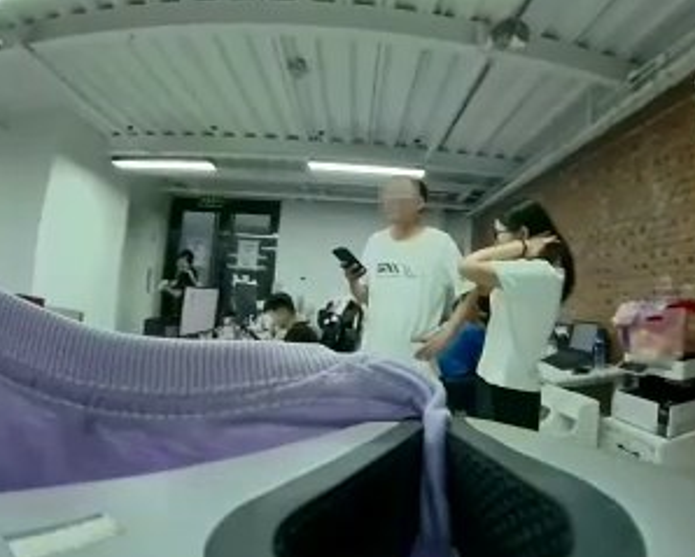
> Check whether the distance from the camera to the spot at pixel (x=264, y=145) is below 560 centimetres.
yes
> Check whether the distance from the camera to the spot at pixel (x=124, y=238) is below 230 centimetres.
no
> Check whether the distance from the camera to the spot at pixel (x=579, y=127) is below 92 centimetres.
no
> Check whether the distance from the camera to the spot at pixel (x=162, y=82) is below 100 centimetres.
no
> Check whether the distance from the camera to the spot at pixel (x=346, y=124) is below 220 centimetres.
no
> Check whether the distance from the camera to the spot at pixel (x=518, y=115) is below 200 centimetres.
no
